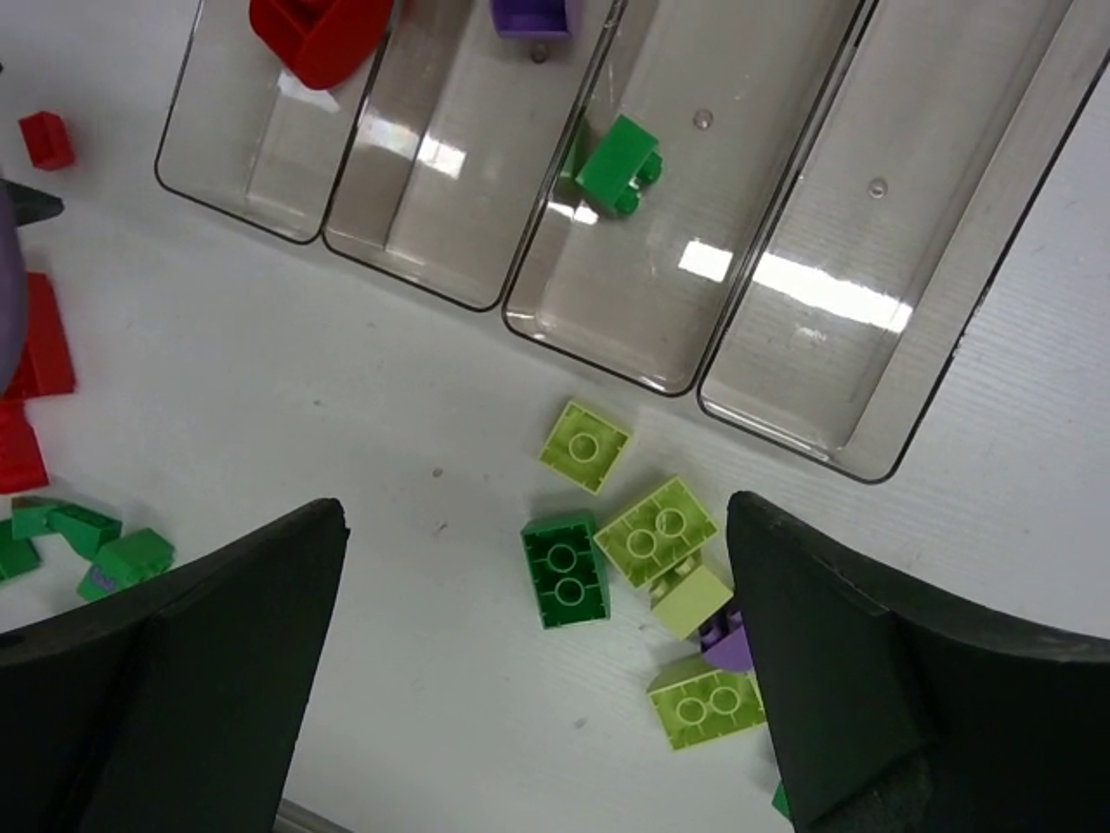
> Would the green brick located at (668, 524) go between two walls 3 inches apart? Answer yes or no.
Yes.
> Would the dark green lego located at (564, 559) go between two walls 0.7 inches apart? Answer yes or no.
No.
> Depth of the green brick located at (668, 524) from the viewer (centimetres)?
~30.4 centimetres.
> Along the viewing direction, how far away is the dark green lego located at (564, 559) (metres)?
~0.313 metres.
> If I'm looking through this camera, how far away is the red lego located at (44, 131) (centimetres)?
~33.5 centimetres.
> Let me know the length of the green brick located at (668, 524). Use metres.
~0.047 metres.
